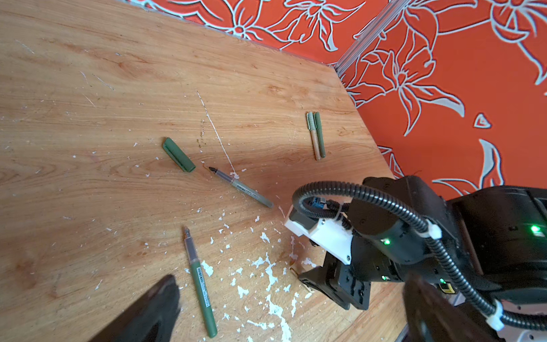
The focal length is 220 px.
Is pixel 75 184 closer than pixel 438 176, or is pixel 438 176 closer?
pixel 75 184

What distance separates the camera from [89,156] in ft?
0.950

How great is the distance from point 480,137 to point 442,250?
0.638 meters

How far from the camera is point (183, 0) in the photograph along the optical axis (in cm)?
48.1

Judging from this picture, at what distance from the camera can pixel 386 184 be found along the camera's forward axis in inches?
7.79

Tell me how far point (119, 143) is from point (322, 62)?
0.734 metres

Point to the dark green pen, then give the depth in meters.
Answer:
(200,284), 0.285 meters

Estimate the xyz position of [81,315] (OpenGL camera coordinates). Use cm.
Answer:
(-17.9, -12.6, -23.1)

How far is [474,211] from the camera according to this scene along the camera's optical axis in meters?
0.184

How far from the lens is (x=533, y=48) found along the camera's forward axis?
48.7 centimetres

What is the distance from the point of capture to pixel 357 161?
2.042 feet

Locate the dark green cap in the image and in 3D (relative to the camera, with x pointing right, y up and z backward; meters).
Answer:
(178, 155), at (-0.140, 0.022, -0.343)

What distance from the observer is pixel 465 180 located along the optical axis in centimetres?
62.5

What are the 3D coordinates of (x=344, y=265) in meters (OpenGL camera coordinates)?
(0.089, -0.108, -0.279)

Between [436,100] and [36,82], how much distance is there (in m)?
0.879

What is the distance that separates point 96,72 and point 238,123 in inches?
8.84

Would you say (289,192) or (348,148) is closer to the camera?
(289,192)

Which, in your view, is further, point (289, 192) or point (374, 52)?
point (374, 52)

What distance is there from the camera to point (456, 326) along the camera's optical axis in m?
0.064
